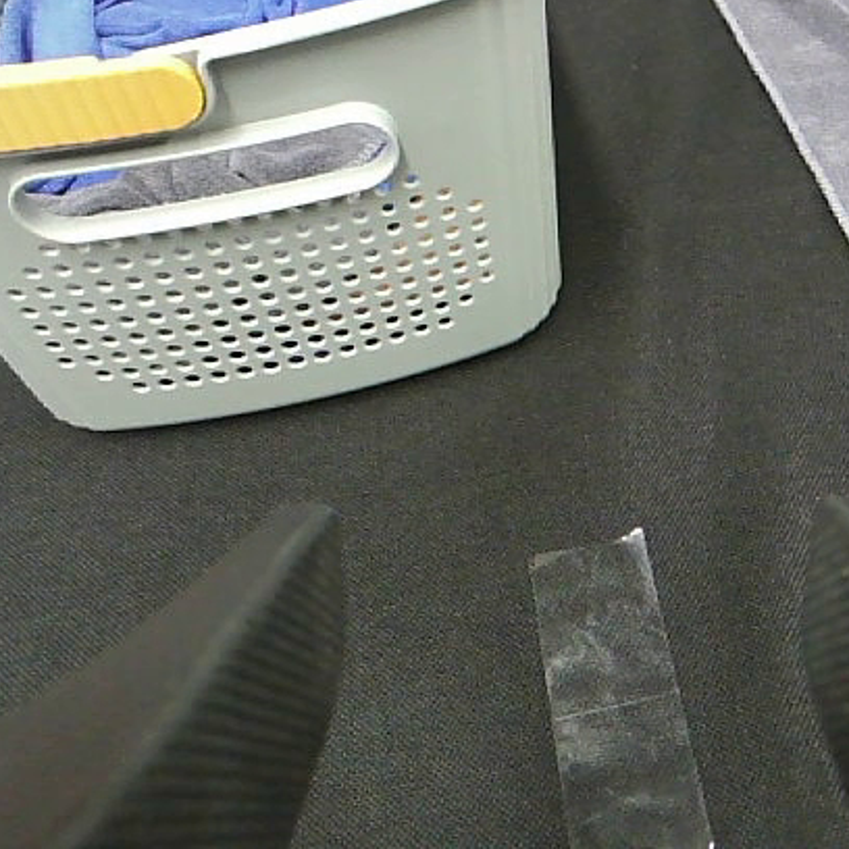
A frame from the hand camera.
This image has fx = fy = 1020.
To aim the arm at the yellow-topped handle, jog it 143 millimetres left and 21 millimetres up.
The lateral offset of the basket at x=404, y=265 from the gripper fingertips is 60 millimetres left.
The axial distance from the jaws to the yellow-topped handle is 199 millimetres.
Along the gripper's pointing direction, the basket lies ahead of the fingertips by 276 millimetres.
